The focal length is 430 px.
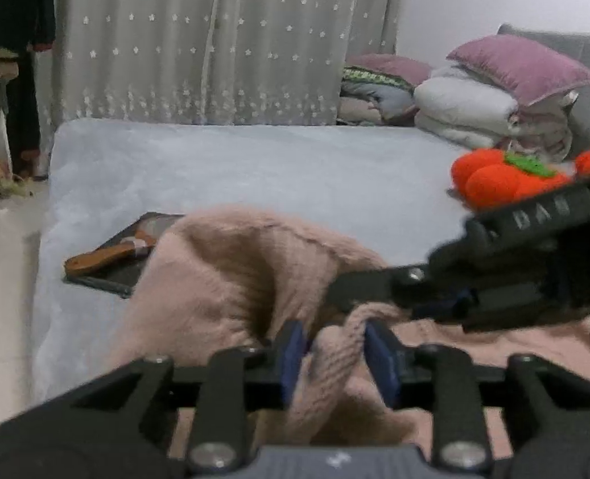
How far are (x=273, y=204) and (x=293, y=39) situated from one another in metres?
1.988

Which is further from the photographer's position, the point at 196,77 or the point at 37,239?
the point at 196,77

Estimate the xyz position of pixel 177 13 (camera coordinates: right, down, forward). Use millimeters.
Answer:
(-675, -1228, 2026)

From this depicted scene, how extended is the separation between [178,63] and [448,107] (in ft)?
4.795

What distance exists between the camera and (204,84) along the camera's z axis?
7.460 ft

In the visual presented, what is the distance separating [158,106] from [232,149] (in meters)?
1.305

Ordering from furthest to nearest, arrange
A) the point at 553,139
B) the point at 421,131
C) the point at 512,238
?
the point at 421,131 → the point at 553,139 → the point at 512,238

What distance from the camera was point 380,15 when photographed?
264.8 cm

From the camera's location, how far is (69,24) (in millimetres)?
1761

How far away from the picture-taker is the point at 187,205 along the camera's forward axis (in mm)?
746

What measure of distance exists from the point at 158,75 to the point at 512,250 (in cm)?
234.8

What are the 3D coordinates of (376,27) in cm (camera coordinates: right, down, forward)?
(55.2, -149.7, 268.2)

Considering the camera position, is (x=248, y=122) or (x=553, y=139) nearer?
(x=553, y=139)

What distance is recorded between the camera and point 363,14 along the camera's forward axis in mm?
2590

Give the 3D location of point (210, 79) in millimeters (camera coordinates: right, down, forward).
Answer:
(-500, -909, 2275)

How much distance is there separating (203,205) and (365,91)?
200.1 cm

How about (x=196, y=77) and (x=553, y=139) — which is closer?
(x=553, y=139)

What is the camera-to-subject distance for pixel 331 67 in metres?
2.599

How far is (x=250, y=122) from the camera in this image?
2.495 meters

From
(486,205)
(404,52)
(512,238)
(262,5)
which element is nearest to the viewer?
(512,238)

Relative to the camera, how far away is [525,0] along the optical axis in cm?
183.6

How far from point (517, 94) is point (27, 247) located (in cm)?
200.8

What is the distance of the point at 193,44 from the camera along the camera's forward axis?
7.048 ft
